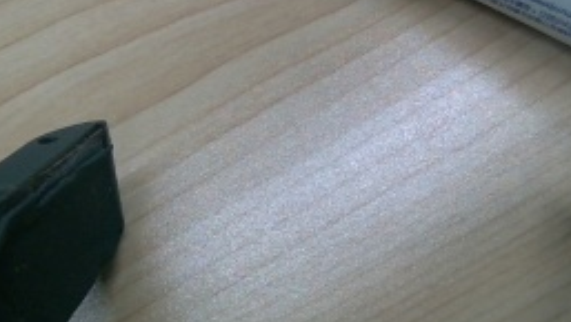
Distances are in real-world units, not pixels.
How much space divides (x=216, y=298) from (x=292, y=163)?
1.24 inches

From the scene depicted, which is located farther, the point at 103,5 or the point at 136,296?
the point at 103,5

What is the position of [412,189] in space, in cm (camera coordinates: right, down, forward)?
(2.7, 0.6, 10.1)

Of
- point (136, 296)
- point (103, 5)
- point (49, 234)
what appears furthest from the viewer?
point (103, 5)

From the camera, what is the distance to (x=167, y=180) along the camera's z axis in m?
0.104

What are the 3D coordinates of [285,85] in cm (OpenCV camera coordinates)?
(0.0, -1.7, 11.1)

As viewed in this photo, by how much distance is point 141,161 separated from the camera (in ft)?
0.347

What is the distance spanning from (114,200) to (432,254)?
2.41 inches

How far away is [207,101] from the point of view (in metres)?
0.110

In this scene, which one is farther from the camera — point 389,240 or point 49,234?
point 389,240

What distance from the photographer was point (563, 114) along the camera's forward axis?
0.106 m

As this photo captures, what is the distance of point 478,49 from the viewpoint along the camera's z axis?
112 millimetres

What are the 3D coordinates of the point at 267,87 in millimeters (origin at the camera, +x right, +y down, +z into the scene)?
(-4, -17, 111)

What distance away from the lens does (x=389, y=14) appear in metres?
0.117

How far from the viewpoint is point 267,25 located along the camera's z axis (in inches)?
4.61

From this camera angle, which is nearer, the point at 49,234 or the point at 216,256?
the point at 49,234

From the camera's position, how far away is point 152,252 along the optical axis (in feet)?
0.324

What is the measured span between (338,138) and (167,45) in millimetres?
47

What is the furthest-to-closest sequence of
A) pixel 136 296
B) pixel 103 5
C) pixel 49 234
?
pixel 103 5
pixel 136 296
pixel 49 234

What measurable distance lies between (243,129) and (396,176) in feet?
0.115

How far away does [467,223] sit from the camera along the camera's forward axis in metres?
0.098

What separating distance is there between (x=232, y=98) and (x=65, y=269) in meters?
0.051

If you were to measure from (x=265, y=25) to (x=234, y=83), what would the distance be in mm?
18
